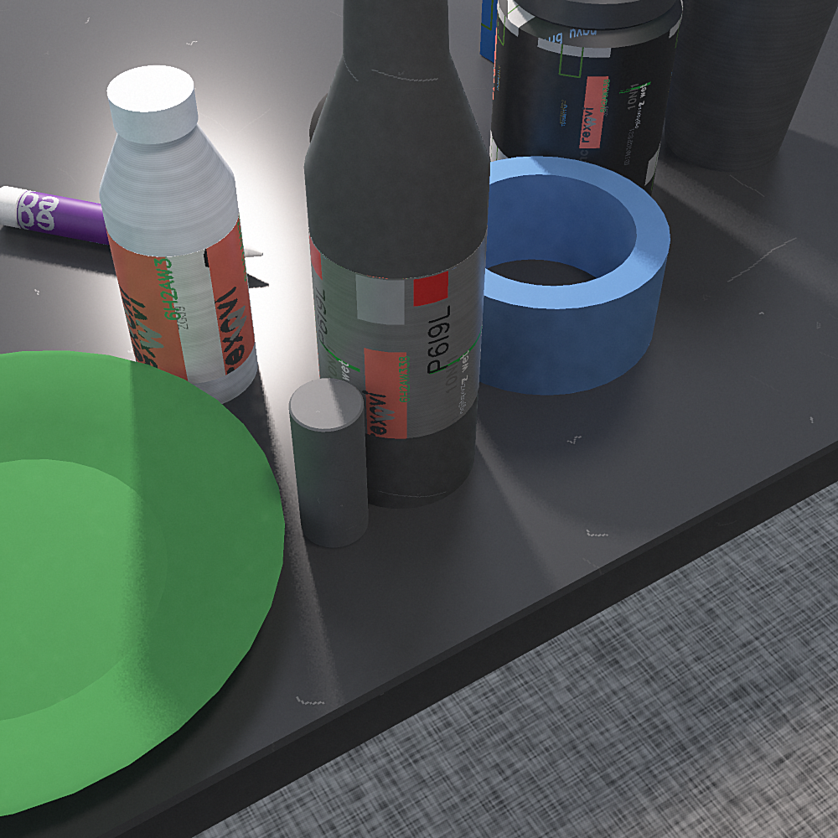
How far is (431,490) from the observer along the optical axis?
47.5cm

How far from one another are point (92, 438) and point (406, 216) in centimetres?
18.3

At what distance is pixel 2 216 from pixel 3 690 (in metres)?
0.259

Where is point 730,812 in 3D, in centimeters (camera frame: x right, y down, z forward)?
(29.8, 37.7, 118.9)

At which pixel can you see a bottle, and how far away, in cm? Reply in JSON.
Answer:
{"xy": [177, 235], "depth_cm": 45.1}

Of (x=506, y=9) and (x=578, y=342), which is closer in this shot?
(x=578, y=342)

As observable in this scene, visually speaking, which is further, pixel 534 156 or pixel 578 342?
pixel 534 156

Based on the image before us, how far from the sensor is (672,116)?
2.070ft

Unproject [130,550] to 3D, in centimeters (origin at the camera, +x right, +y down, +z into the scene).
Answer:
(-10.7, 4.9, 45.9)

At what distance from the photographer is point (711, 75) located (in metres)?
0.592

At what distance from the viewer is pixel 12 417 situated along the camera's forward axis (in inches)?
19.55

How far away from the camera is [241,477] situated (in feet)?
1.529

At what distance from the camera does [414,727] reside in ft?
4.102

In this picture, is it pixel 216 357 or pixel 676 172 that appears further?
pixel 676 172

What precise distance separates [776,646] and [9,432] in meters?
1.014

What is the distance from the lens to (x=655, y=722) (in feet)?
4.118

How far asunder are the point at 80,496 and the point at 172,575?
0.183ft

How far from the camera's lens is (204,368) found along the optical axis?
0.500 metres
